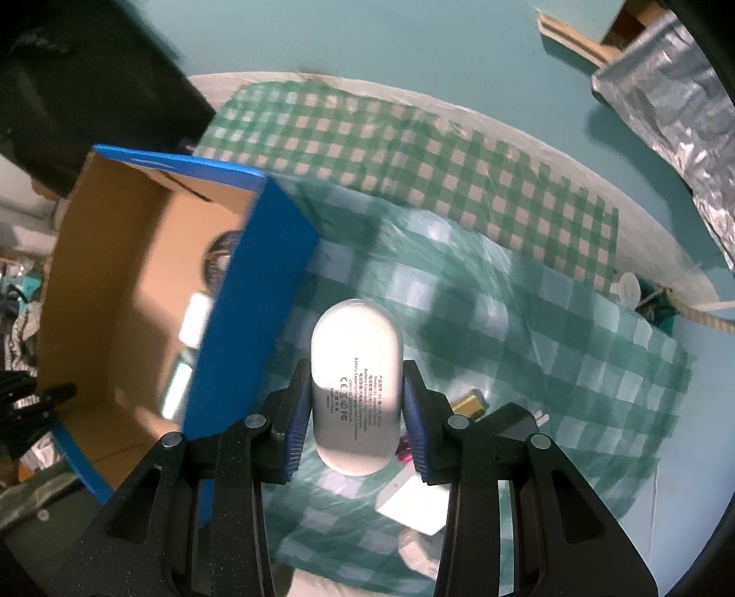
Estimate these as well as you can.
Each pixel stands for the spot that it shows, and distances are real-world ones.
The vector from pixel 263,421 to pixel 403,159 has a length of 59.6 centimeters.
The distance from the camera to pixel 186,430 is 12.1 centimeters.
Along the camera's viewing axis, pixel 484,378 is 20.4 centimeters out.
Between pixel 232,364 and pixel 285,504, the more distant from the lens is pixel 285,504.
